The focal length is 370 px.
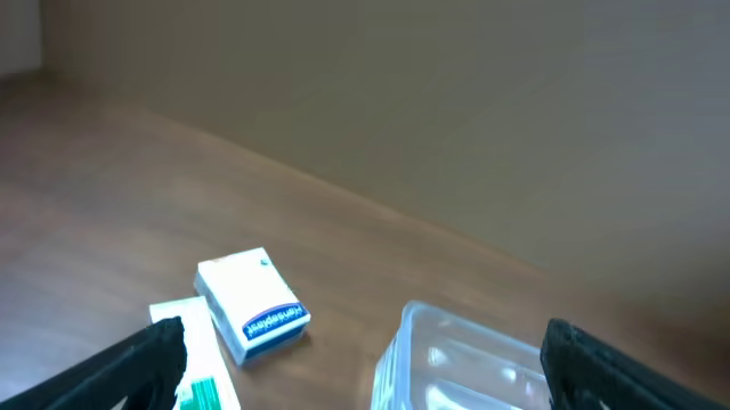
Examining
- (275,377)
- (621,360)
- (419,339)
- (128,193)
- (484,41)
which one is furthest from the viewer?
(484,41)

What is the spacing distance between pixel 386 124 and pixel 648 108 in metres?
0.396

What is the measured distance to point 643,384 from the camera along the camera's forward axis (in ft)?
0.203

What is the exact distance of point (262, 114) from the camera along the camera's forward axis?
63.3 cm

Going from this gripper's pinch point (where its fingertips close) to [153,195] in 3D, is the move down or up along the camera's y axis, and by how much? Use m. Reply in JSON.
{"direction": "up", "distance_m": 0.048}

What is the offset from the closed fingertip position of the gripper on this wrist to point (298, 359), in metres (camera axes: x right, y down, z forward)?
(-0.071, 0.129, 0.294)

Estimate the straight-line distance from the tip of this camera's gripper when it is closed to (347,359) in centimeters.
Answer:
34.8

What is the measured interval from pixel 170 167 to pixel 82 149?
111 mm

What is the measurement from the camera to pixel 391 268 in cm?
56.9

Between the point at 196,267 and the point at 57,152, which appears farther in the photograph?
the point at 57,152

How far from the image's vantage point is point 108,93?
2.088 feet

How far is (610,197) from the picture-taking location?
63.6 cm

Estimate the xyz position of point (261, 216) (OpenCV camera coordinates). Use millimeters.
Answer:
(-154, 17, 545)

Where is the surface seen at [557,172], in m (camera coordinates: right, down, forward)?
(0.322, -0.056, 0.623)

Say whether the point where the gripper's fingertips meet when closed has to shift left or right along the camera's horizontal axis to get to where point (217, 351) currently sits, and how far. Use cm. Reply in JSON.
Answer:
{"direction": "left", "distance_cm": 13.4}

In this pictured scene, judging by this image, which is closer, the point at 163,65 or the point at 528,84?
the point at 528,84

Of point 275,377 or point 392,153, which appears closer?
point 275,377

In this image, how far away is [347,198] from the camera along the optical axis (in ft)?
2.221

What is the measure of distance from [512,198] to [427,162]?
0.169m

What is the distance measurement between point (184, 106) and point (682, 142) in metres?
0.817

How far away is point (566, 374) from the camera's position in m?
0.084

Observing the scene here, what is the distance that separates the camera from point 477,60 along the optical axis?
0.545 metres

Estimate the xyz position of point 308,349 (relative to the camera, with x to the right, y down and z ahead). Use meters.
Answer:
(-0.064, 0.157, 0.404)

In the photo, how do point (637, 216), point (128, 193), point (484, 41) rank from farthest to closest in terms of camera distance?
point (637, 216) > point (484, 41) > point (128, 193)

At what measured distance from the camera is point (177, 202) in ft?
1.641

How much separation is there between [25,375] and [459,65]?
1.945 feet

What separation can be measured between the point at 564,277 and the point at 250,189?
628 millimetres
